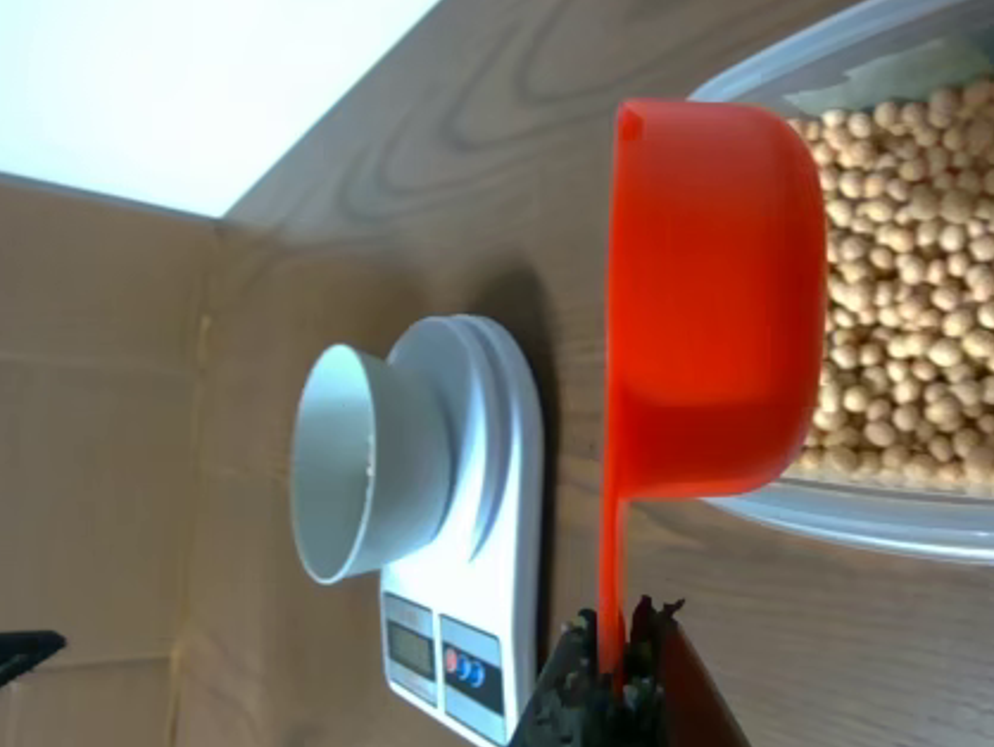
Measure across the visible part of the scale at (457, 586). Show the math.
Actual span ~ 21.8 cm
Opposite edges: (454, 730), (468, 316)
Apparent span = sqrt((468 - 454)**2 + (730 - 316)**2) = 414 px
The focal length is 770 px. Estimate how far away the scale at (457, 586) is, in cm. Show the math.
Depth = focal length * actual span / apparent span = 770 * 21.8 / 414 = 40.5 cm
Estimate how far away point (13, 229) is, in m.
0.939
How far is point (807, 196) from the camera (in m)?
0.098
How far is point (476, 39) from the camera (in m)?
0.484
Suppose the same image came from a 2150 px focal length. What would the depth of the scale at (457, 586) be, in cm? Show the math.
Depth = focal length * actual span / apparent span = 2150 * 21.8 / 414 = 113.2 cm
